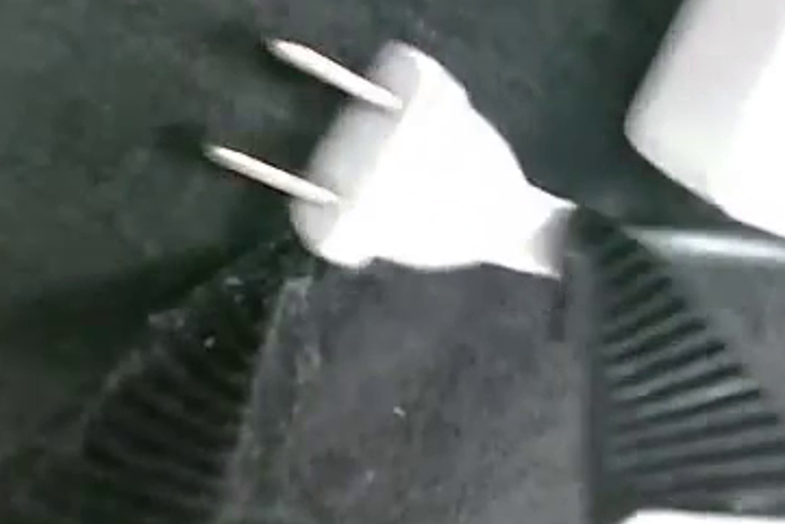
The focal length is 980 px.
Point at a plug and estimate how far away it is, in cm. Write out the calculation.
Pixel: (429, 188)
Edges: (319, 257), (468, 101)
Size in the image = sqrt((468 - 319)**2 + (257 - 101)**2) = 216 px
Physical size ~ 2.4 cm
Depth = focal length * physical size / size in the image = 980 * 2.4 / 216 = 10.9 cm
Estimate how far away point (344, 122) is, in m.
0.11
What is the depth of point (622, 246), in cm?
11.5
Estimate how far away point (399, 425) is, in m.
0.14
